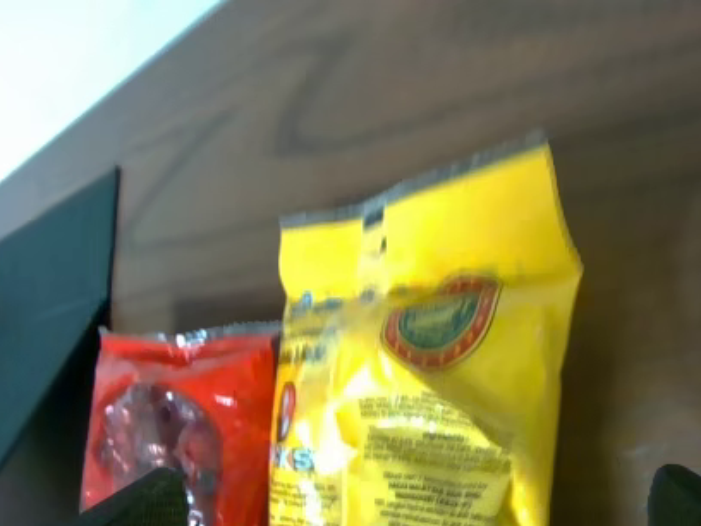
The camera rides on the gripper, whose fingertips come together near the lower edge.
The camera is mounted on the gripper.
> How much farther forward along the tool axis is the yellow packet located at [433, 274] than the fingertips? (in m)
0.054 m
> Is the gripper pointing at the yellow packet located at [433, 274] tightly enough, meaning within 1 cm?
No
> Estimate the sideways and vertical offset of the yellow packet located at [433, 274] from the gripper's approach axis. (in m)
0.005 m right, 0.022 m up
